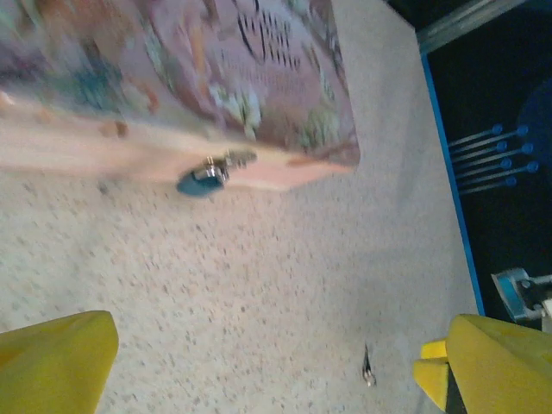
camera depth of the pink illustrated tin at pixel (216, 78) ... 0.188 meters
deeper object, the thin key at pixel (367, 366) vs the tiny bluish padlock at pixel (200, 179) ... The thin key
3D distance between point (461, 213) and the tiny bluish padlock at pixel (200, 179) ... 0.653 meters
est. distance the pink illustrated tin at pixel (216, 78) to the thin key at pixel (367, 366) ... 0.327 meters
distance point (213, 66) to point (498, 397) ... 0.187 meters
